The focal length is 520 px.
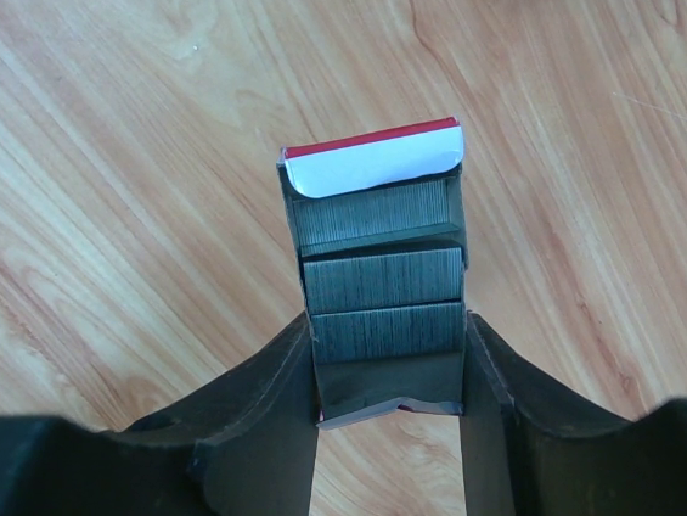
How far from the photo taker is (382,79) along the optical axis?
0.209m

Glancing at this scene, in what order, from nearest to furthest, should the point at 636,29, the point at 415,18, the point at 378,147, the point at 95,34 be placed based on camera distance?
the point at 378,147 < the point at 95,34 < the point at 415,18 < the point at 636,29

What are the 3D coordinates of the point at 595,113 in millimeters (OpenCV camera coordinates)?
(116, -66, 231)

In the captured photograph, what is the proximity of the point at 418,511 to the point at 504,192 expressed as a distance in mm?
158

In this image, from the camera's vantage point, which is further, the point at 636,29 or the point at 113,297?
the point at 636,29

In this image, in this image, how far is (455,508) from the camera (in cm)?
25.3

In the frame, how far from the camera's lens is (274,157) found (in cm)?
20.6

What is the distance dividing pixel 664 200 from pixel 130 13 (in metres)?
0.248

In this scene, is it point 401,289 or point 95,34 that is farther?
point 95,34

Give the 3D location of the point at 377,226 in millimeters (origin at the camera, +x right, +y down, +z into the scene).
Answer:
(8, -7, 112)

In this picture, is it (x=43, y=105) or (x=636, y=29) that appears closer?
(x=43, y=105)

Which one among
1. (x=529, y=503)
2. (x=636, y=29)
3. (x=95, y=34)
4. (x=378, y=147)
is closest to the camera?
(x=529, y=503)

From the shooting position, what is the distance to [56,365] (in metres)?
0.204

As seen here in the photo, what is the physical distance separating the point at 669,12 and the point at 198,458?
277 mm

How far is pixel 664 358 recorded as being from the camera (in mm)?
265

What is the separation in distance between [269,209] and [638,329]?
19.7cm

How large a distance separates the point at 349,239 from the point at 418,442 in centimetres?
16.2

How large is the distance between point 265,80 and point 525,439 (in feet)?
0.566

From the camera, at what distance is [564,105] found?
0.227 meters

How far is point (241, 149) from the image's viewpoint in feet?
0.667

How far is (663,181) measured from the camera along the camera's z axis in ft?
0.804

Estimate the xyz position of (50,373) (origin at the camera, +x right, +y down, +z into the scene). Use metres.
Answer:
(-0.109, 0.043, 0.204)

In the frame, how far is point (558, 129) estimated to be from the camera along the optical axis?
0.229 m
